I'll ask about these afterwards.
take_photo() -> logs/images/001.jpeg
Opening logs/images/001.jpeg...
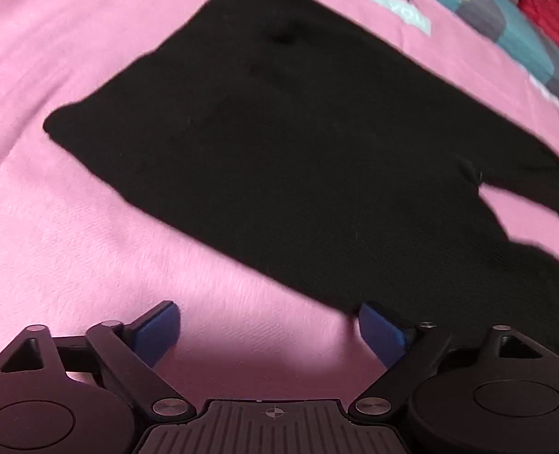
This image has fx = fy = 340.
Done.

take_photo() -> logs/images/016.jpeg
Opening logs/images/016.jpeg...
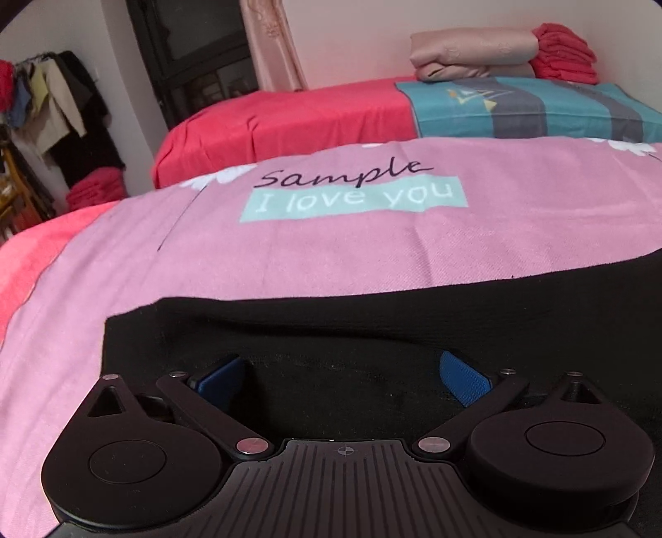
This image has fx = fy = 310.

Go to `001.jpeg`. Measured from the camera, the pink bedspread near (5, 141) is 0.143 m away.
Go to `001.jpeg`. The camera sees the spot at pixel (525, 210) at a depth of 0.311 m.
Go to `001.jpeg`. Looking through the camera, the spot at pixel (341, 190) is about 0.204 m away.
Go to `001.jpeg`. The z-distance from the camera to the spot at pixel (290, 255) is 0.180 m.
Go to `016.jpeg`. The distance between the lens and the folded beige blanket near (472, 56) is 0.767 m.
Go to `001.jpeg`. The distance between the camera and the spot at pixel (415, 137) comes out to 0.275 m.
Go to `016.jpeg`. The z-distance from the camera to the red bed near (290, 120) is 0.730 m.
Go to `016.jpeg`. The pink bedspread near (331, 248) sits 0.222 m from the camera.
